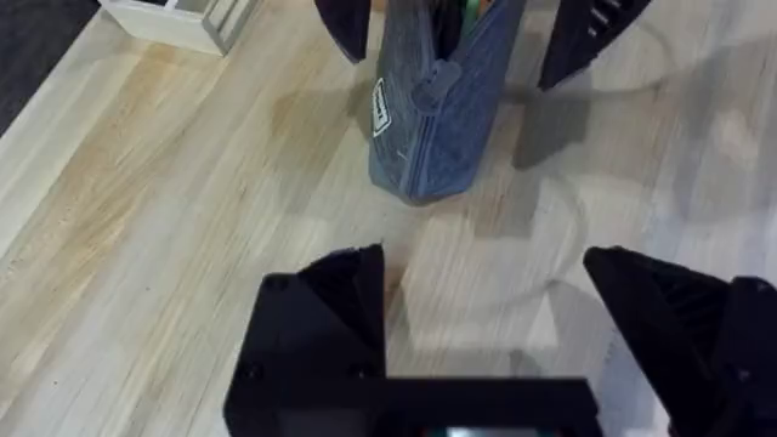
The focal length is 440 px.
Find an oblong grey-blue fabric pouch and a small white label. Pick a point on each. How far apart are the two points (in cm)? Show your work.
Oblong grey-blue fabric pouch: at (435, 95), depth ≈ 25.3 cm
Small white label: at (381, 117), depth ≈ 30.3 cm
Difference in the image plane ≈ 3.1 cm
Depth difference = 30.3 - 25.3 = 5.0 cm
Total distance = √(difference in the image plane² + depth difference²) = √(3.1² + 5.0²) = 5.9 cm
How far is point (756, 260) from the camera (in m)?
0.278
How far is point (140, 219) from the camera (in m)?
0.359
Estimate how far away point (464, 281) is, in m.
0.302
